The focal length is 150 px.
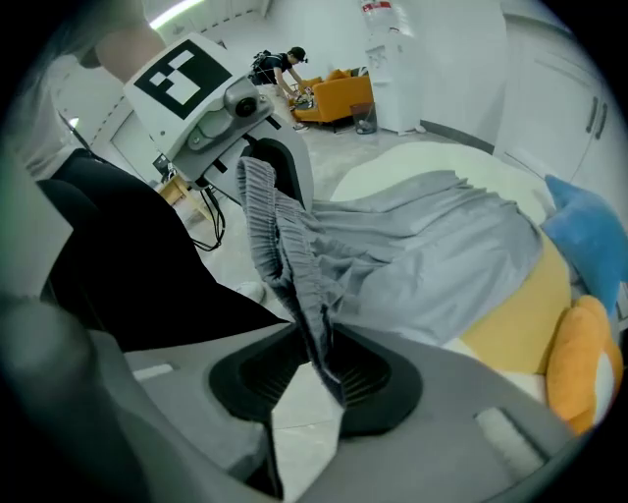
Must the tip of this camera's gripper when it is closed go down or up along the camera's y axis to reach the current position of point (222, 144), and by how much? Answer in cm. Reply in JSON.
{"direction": "up", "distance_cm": 13.9}

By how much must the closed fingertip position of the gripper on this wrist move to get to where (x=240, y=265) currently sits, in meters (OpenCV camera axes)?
(-0.338, 0.010, 0.560)

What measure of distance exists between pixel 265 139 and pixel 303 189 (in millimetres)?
57

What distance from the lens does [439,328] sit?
0.140 m

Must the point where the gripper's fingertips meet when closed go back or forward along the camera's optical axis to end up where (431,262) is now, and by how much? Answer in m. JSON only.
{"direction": "forward", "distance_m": 0.073}

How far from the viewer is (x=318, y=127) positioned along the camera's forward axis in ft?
5.291

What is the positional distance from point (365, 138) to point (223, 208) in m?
1.346

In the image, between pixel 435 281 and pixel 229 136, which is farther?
pixel 435 281

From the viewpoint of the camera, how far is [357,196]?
1.025ft

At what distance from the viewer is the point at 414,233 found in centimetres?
20.7

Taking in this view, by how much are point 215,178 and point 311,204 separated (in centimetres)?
8.8

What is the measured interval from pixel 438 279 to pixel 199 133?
0.298 m

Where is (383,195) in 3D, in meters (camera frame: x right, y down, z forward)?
(0.134, -0.110, 0.259)

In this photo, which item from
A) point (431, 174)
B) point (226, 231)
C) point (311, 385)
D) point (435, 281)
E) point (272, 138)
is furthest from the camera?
point (226, 231)

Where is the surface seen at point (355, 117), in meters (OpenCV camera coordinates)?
(0.387, -1.235, 1.052)

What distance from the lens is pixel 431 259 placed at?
0.595 feet

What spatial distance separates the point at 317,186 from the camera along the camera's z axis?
0.804m

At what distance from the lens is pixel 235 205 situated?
3.384 ft

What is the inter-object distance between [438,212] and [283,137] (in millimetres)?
261

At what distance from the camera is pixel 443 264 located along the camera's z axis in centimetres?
17.1

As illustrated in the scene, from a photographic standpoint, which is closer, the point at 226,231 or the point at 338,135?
the point at 226,231

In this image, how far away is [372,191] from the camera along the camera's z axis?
29.9 cm

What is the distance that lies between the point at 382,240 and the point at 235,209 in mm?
1087

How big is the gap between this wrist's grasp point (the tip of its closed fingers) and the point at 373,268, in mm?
117

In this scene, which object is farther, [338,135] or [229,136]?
[338,135]

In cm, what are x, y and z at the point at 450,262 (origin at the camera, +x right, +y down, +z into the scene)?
(19.4, 1.4, 16.5)

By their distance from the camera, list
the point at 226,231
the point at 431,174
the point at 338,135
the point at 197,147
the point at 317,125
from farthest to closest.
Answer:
the point at 317,125
the point at 338,135
the point at 226,231
the point at 431,174
the point at 197,147
